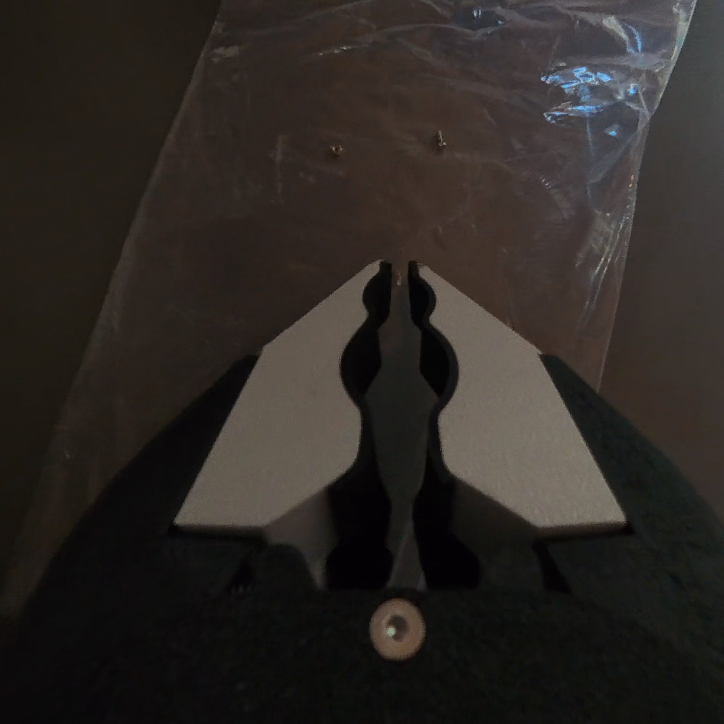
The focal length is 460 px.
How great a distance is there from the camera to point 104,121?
17.0 centimetres

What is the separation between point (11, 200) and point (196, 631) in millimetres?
180

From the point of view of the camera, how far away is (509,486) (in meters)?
0.07

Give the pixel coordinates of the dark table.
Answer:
[10, 66]

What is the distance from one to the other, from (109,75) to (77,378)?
0.370 feet

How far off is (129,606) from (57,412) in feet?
0.42

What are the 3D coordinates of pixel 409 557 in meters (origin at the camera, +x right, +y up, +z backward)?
(0.017, -0.065, -0.161)

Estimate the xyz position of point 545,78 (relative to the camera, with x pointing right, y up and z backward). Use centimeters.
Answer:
(7.4, 11.4, -16.4)

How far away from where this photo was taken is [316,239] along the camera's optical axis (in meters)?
0.17

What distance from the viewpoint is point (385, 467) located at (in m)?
0.16

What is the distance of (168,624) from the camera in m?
0.06

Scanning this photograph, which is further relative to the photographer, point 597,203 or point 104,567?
point 597,203

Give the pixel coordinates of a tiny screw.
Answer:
(398, 276)

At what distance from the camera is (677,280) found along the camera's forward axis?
16.0cm

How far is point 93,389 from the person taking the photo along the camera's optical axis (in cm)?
16.7

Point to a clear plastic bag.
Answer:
[421, 66]

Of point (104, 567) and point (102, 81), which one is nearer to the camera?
point (104, 567)

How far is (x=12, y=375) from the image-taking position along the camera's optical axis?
16.8cm

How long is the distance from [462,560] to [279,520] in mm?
111
